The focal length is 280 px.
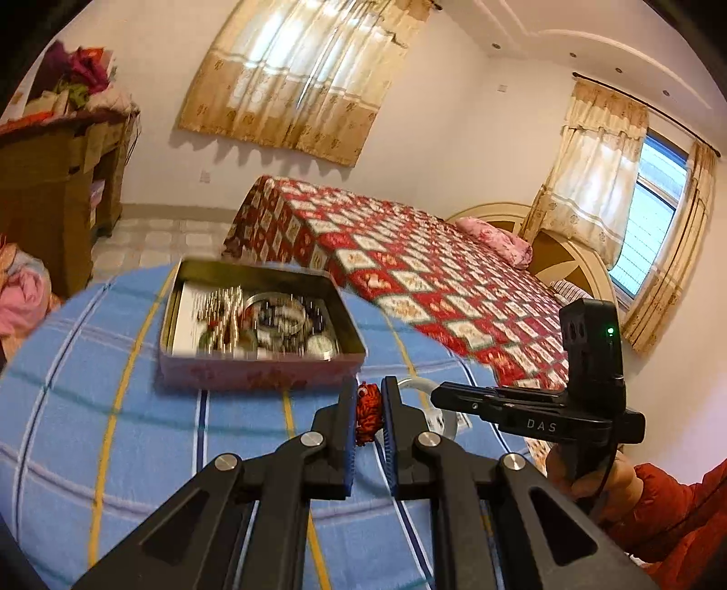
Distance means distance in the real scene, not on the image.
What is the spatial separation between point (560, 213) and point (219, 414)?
2.41m

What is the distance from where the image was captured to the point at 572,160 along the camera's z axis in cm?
156.5

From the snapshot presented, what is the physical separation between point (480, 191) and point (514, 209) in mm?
399

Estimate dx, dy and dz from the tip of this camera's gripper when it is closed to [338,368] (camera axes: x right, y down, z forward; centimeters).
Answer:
(-2.7, 1.9, 13.6)

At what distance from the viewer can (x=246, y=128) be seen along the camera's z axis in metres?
1.53

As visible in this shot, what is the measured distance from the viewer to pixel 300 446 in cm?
7.4

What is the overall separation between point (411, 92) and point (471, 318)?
246.0 cm

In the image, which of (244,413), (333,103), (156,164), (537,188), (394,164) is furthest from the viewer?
(394,164)

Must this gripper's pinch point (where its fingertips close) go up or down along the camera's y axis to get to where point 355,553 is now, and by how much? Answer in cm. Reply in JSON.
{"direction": "down", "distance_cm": 14.1}

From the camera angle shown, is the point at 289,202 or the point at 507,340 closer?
the point at 507,340

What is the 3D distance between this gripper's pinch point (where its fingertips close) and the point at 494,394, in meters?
0.14

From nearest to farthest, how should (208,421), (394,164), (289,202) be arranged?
1. (208,421)
2. (289,202)
3. (394,164)

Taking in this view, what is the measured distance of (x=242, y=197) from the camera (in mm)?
1923

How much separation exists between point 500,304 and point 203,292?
0.85m

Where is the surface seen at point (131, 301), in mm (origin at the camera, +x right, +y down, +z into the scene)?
(-269, -13, 235)

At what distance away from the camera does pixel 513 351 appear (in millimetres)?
533

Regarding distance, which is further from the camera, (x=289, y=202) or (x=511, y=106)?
(x=511, y=106)

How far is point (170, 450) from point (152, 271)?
25.2 centimetres

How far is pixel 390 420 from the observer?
0.302 ft

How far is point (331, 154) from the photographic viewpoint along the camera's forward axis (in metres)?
2.02

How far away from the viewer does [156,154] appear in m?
1.30

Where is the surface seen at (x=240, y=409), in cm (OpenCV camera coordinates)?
(-11.2, 8.5, 21.9)

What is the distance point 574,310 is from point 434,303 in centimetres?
41.3

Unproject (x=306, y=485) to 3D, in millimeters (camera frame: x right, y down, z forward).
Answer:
(-16, 47, 64)

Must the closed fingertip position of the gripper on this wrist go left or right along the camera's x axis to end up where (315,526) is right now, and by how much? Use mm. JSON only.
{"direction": "left", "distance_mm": 37}

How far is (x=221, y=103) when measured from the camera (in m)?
1.30

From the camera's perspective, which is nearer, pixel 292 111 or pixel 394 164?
pixel 292 111
